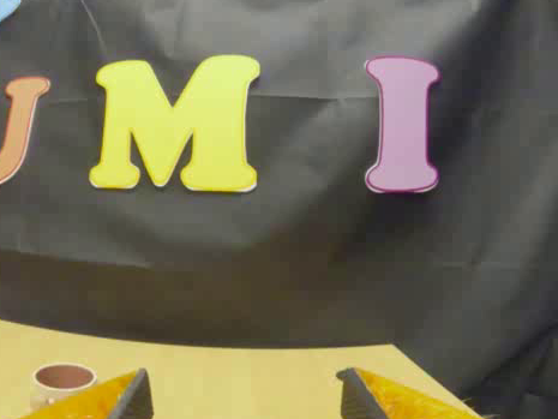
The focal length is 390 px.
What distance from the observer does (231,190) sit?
742mm

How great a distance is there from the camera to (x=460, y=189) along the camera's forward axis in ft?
2.373

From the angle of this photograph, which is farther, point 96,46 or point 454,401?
point 96,46

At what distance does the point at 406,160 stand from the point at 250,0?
1.761 ft

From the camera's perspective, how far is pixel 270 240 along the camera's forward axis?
28.98 inches

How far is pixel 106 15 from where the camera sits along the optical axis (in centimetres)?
74.3

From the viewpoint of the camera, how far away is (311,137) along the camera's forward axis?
2.404ft

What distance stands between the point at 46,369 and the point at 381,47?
0.881 meters

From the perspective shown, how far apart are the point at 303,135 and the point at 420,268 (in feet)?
1.256

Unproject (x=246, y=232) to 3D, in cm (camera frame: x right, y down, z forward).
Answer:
(-6.2, 5.0, 73.6)

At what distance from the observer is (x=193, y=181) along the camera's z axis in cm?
74.3

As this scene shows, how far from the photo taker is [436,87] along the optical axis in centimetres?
72.3

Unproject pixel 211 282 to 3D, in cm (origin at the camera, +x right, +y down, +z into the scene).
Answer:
(-13.2, 16.6, 74.2)

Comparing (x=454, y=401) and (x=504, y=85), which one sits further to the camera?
(x=504, y=85)

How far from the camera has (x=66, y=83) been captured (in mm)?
746

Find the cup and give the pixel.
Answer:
[64,383]

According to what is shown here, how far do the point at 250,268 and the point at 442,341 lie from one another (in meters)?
0.453
